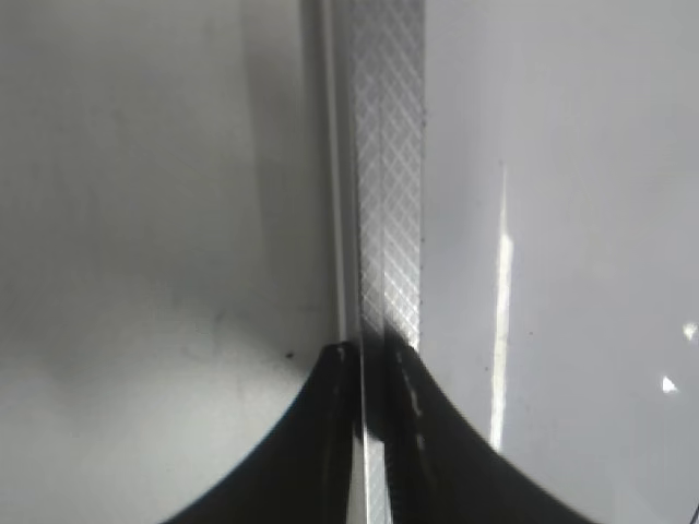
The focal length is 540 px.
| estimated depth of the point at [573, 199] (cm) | 12.5 |
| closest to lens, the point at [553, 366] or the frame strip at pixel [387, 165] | frame strip at pixel [387, 165] |
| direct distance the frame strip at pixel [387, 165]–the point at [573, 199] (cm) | 5.0 |
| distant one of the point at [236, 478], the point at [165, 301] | point at [165, 301] |
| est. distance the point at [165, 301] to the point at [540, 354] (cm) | 9.2 |
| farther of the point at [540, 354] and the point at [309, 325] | point at [540, 354] |
